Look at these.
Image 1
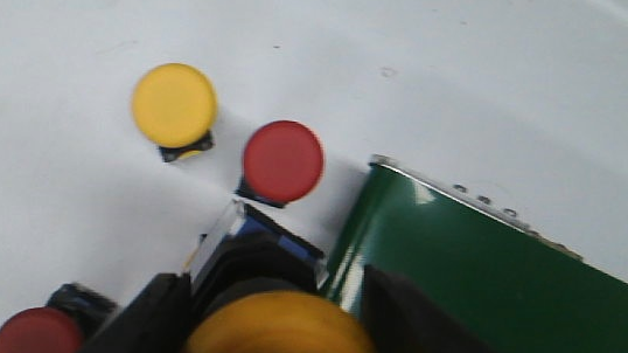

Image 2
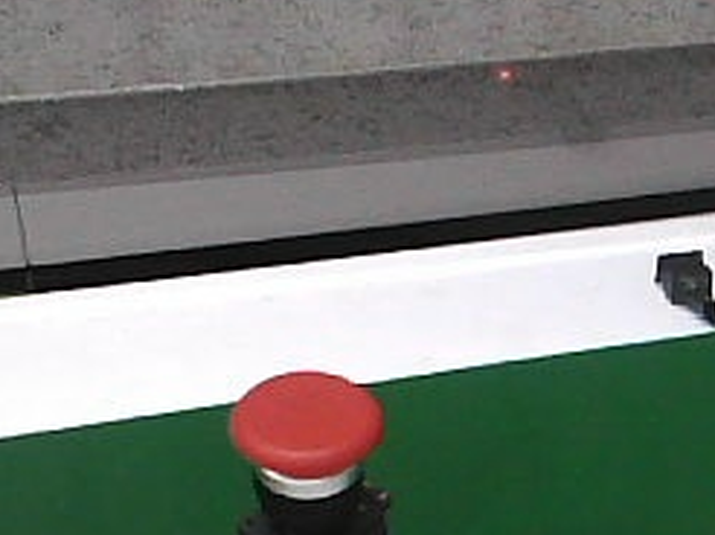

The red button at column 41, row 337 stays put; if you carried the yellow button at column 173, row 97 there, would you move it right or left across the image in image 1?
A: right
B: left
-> B
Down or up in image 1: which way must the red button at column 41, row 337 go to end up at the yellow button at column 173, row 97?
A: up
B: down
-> A
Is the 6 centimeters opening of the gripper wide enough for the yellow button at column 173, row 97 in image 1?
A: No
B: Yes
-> B
